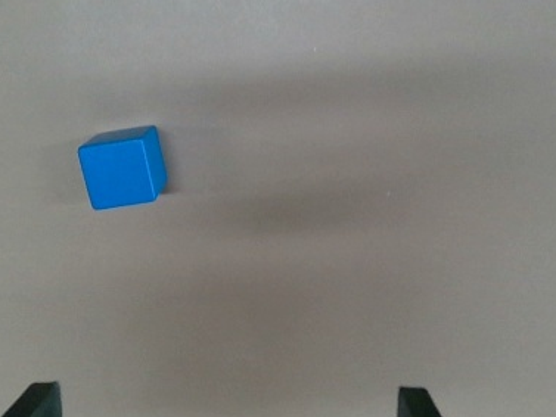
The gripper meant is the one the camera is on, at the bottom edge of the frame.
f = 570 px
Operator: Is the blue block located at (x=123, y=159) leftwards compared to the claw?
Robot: yep
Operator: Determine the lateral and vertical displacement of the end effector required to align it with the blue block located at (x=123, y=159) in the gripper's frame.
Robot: 3.7 inches left; 2.1 inches up
